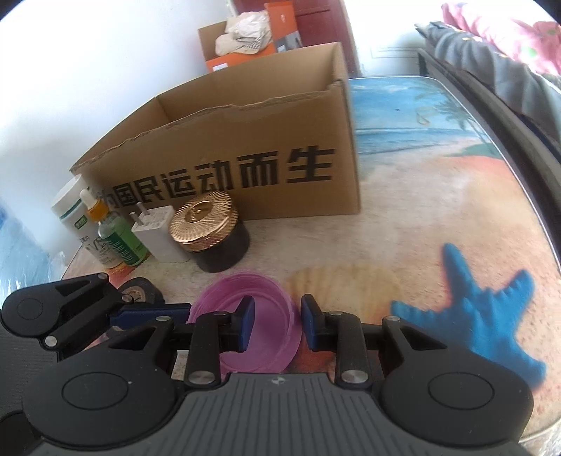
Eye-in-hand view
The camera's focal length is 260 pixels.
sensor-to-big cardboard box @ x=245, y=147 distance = 17.4 centimetres
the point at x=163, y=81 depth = 100.7 centimetres
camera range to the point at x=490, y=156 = 20.5 centimetres
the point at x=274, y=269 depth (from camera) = 19.5 centimetres
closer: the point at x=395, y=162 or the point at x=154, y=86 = the point at x=395, y=162
